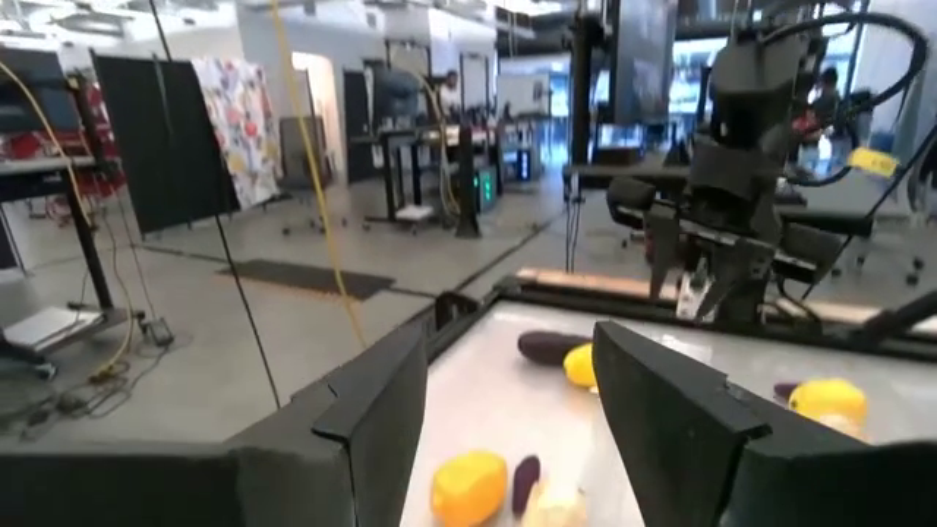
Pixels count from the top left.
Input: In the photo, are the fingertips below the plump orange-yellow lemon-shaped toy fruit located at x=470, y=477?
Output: no
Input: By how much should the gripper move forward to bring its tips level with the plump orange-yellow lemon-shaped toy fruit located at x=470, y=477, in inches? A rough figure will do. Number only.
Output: 8
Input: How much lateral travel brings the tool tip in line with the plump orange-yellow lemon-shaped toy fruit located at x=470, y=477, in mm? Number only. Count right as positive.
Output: -12
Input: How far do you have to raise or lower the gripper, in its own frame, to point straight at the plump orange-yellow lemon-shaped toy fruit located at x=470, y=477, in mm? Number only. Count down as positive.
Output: 224
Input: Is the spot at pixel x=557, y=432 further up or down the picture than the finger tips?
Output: down
